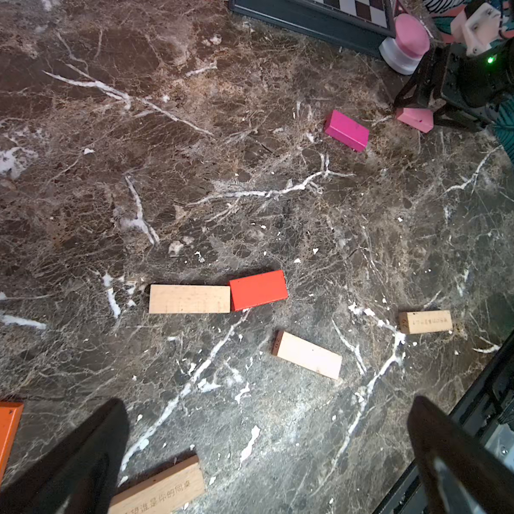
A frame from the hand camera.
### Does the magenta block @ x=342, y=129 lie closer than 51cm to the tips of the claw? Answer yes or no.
yes

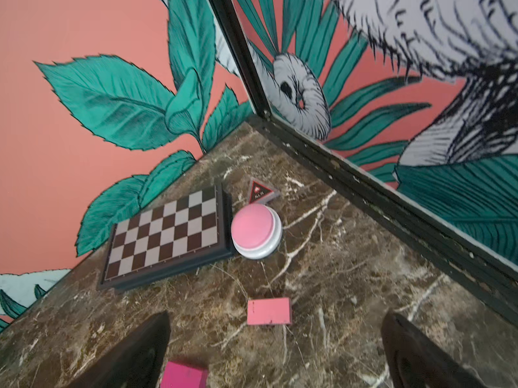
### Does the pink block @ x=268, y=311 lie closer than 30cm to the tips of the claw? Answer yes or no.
yes

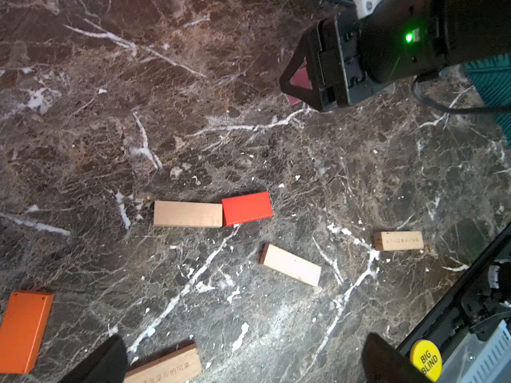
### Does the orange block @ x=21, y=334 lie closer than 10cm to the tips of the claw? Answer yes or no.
no

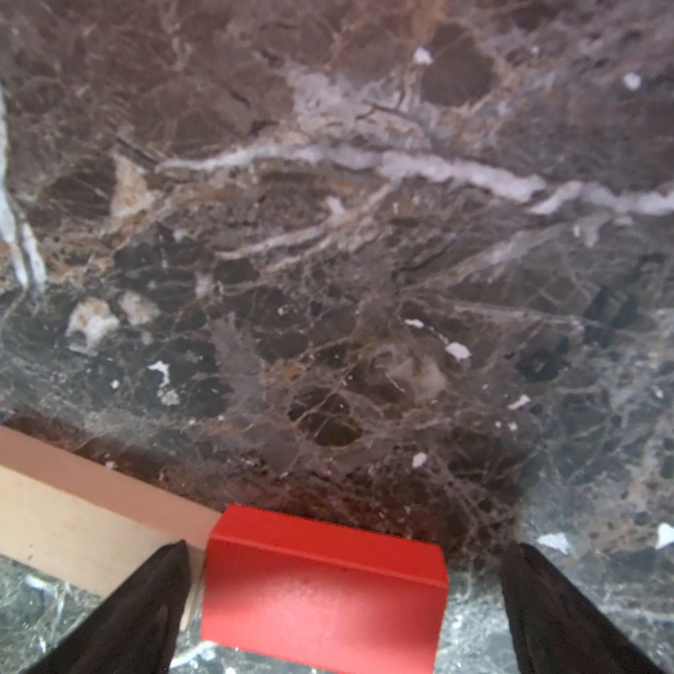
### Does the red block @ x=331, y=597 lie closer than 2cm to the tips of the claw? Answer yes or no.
yes

